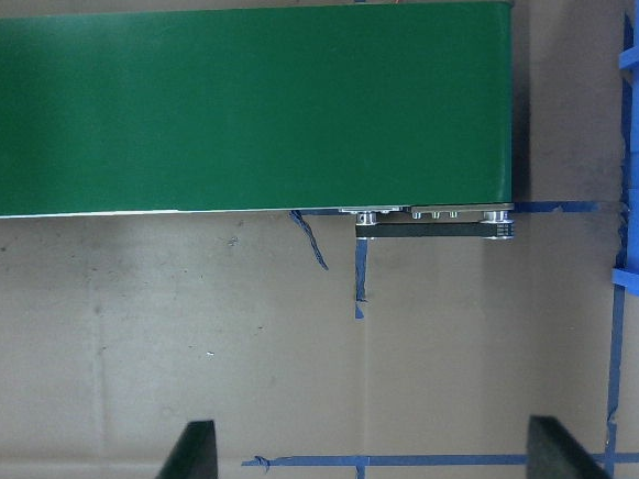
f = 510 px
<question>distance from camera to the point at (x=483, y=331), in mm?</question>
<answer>470 millimetres from the camera.</answer>
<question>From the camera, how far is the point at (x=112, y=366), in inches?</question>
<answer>The camera is 19.0 inches from the point at (x=112, y=366).</answer>
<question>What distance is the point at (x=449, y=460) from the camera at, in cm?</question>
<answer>About 48.1 centimetres.</answer>
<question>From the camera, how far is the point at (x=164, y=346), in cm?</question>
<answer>About 48.0 centimetres.</answer>
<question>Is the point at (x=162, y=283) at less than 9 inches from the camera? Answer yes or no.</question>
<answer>No.</answer>
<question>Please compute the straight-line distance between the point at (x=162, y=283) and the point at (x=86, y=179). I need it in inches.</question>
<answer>Around 4.8 inches.</answer>
